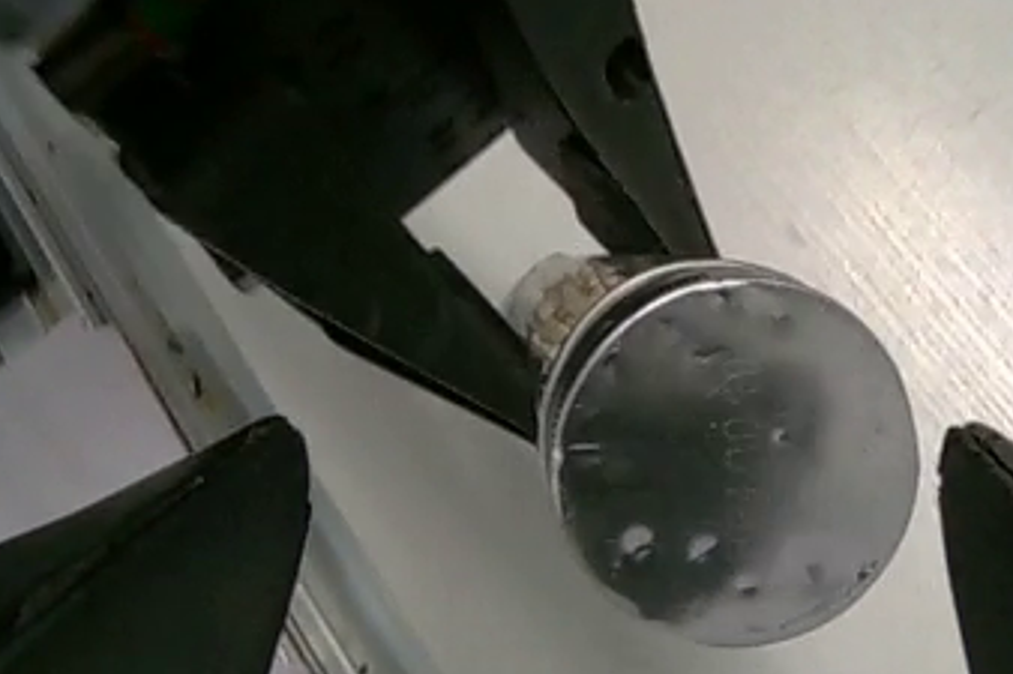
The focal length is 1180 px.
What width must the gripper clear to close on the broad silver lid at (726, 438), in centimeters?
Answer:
6.0
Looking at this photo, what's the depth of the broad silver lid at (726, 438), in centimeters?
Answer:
17.8
